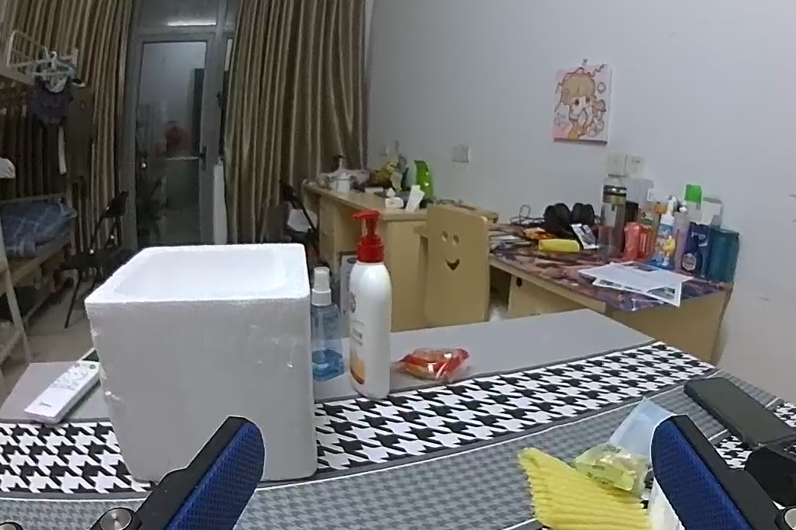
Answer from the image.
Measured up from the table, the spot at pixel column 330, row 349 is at 0.033 meters.
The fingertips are 0.191 meters off the table.
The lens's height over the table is 0.259 meters.
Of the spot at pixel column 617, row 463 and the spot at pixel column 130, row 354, the spot at pixel column 617, row 463 is lower.
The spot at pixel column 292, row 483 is 0.000 meters above the table.
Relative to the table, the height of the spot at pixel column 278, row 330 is 0.135 meters.
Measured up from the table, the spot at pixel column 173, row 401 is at 0.081 meters.
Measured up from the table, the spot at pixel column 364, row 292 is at 0.118 meters.
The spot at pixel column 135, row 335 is 0.134 meters above the table.
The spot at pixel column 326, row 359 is 0.022 meters above the table.
